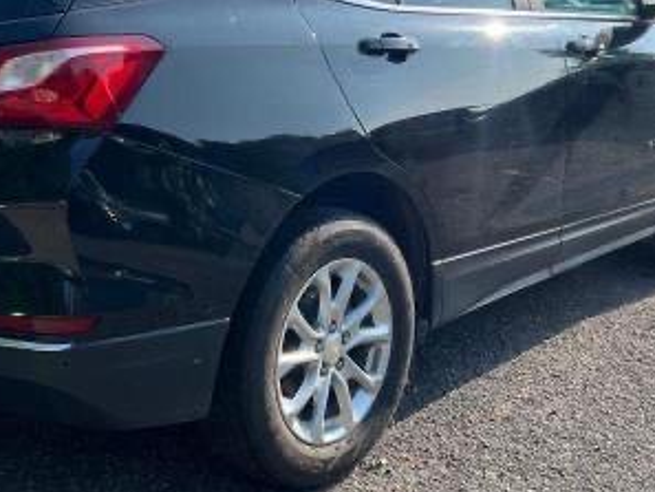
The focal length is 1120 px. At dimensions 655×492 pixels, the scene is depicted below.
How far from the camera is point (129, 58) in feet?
8.58

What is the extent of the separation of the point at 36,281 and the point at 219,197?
1.66 ft

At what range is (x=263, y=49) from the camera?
2.93 metres

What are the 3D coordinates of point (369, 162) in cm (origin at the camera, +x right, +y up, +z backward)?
(12, 24, -322)

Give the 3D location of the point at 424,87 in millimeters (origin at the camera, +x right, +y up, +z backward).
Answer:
(296, 488, -3440)

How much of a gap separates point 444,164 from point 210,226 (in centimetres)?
104

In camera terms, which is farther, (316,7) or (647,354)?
(647,354)

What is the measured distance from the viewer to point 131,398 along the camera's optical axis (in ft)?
9.04

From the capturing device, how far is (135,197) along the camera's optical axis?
2.62 meters

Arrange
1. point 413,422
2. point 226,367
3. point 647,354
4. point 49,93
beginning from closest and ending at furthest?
point 49,93 → point 226,367 → point 413,422 → point 647,354

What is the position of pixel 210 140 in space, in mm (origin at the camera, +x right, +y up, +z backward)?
(-292, 264, -2764)

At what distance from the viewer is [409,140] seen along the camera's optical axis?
11.1 feet

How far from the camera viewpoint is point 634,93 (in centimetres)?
469

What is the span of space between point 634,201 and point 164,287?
2.71 meters

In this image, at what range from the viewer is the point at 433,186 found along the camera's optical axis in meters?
3.52

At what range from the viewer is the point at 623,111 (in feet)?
15.1

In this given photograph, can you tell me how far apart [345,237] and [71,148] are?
0.92 metres

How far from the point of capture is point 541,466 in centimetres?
351

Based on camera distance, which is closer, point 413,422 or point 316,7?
point 316,7

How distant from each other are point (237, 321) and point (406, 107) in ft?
2.87

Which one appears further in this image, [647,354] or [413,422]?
[647,354]

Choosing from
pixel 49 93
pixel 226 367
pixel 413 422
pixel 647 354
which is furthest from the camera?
pixel 647 354

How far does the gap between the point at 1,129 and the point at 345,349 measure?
4.12ft
